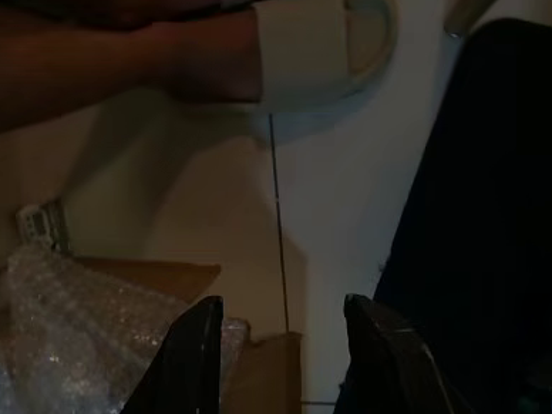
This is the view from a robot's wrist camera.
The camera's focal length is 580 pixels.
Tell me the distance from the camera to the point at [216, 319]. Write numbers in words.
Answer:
ten centimetres
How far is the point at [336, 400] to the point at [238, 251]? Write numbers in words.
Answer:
twenty-one centimetres
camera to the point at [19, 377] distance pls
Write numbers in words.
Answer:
thirty-four centimetres
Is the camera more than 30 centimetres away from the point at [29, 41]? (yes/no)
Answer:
yes
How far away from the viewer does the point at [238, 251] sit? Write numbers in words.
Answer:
sixty-nine centimetres
